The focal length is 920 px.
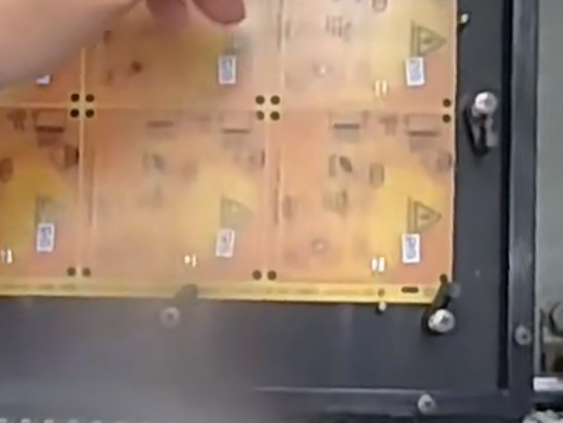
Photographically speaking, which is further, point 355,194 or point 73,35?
point 355,194

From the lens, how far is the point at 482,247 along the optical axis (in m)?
0.363

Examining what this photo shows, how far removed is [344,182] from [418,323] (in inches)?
2.38

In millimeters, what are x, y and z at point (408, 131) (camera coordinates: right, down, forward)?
(48, -30, 366)

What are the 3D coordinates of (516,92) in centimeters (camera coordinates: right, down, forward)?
(8.7, -4.4, 36.7)

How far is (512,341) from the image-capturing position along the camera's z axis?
352 millimetres

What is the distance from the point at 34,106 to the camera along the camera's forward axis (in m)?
0.352

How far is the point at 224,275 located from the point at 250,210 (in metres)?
0.027

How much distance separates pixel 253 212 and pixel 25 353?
0.340ft

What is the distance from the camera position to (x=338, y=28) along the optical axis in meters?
0.368

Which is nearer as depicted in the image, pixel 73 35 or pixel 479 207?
pixel 73 35

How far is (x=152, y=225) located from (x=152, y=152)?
0.091ft

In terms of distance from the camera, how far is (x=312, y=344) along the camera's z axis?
354mm

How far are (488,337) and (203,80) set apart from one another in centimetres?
14.6

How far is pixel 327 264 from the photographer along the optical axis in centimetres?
35.5

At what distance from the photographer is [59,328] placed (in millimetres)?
348

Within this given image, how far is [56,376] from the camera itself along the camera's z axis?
34.9 cm

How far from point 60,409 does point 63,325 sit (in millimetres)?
33

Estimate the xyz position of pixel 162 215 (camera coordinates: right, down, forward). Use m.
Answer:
(-0.046, 0.002, 0.353)

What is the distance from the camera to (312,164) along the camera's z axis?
0.360m
